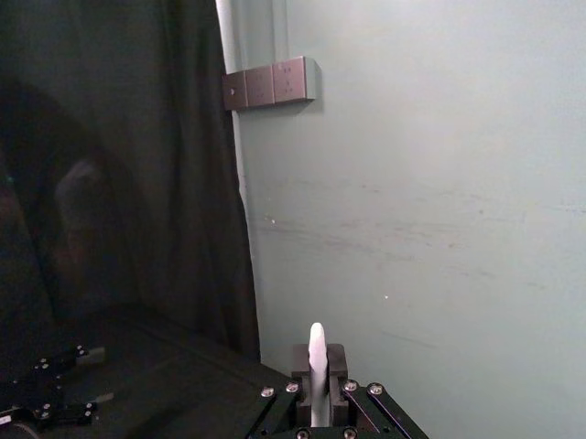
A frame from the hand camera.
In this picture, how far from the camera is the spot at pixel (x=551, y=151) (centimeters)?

Approx. 56.8 centimeters

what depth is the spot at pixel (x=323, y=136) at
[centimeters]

Approx. 82.2 centimeters

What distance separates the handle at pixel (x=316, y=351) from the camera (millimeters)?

Approx. 148 millimeters

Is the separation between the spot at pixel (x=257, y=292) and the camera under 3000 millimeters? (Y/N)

Y

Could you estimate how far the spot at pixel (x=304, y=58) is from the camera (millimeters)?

Approx. 769 millimeters

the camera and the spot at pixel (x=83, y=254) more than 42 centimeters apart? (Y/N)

Y

